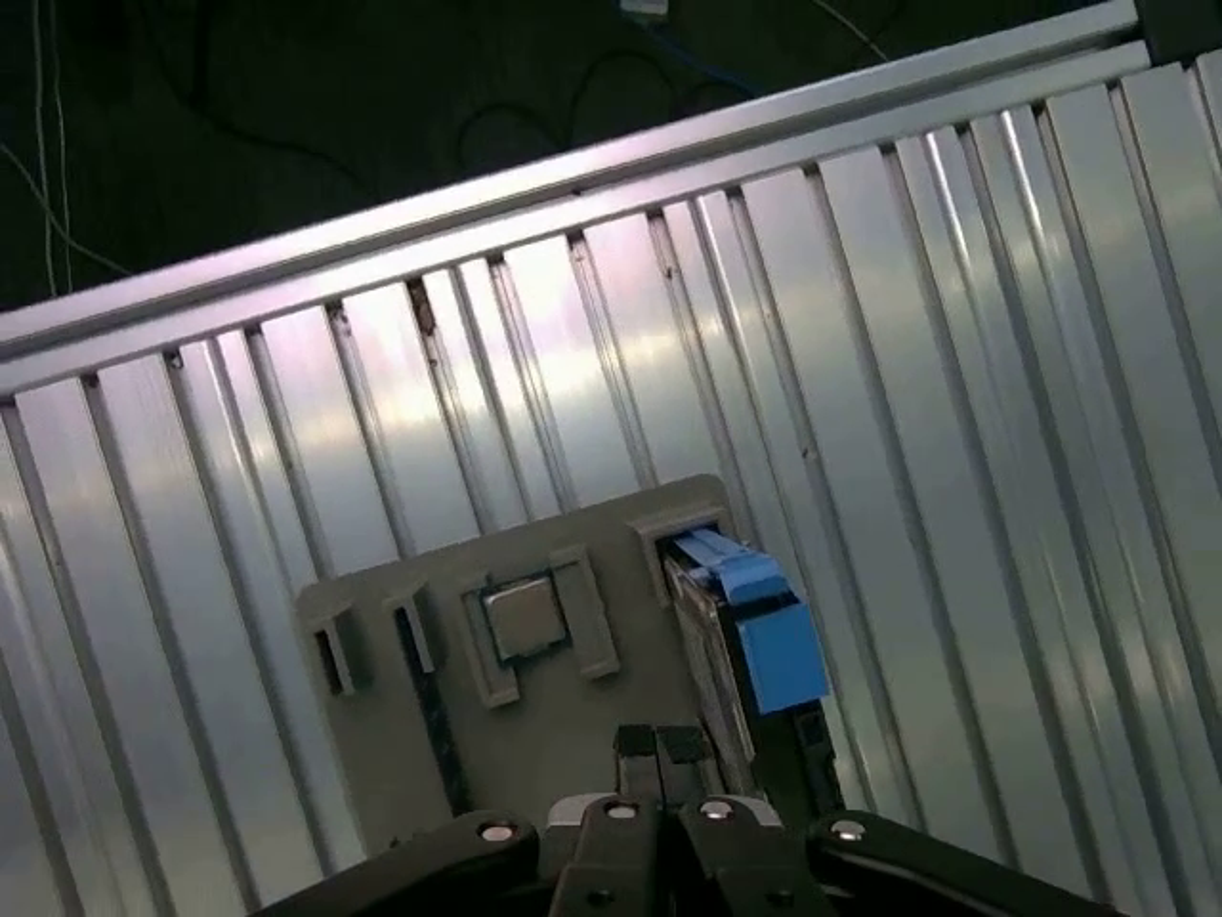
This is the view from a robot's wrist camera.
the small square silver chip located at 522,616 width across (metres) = 0.032
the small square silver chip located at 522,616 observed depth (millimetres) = 345
